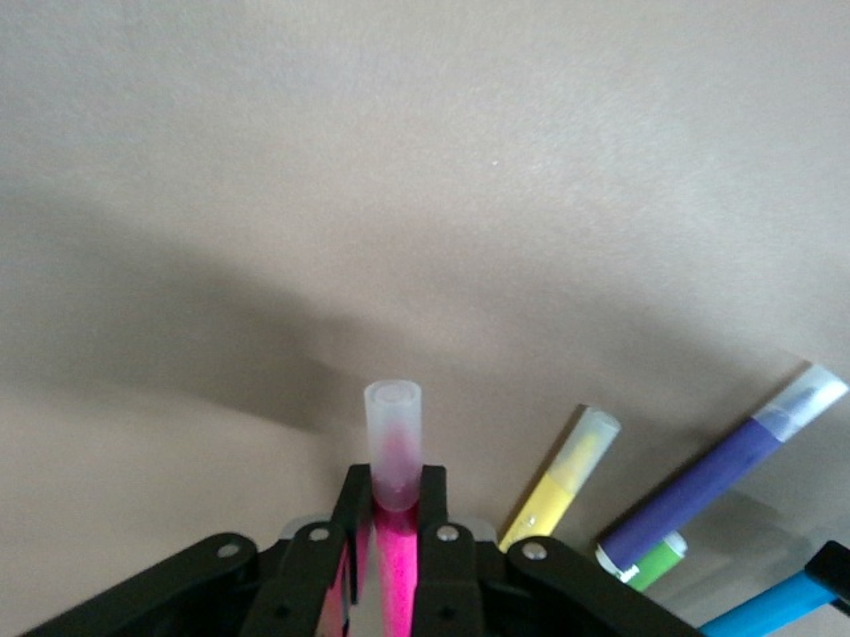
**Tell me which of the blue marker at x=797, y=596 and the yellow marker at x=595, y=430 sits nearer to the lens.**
yellow marker

